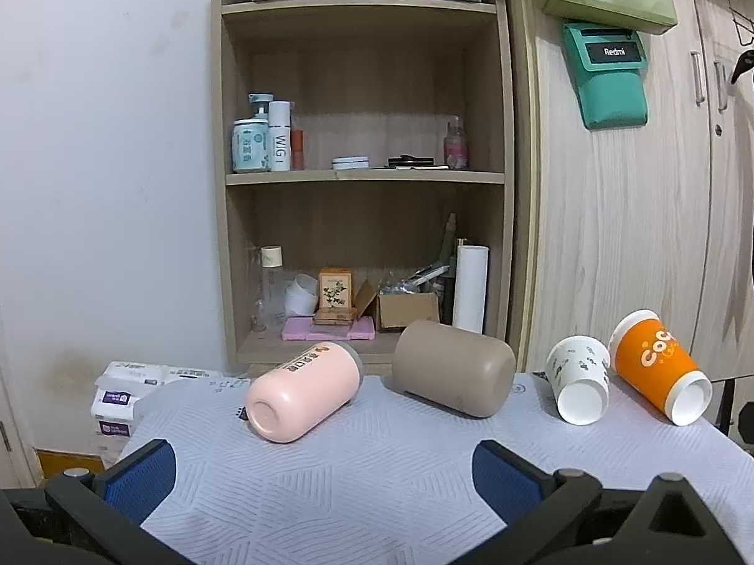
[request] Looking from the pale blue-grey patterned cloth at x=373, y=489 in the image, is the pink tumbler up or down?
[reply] up
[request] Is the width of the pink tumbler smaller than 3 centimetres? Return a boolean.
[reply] False
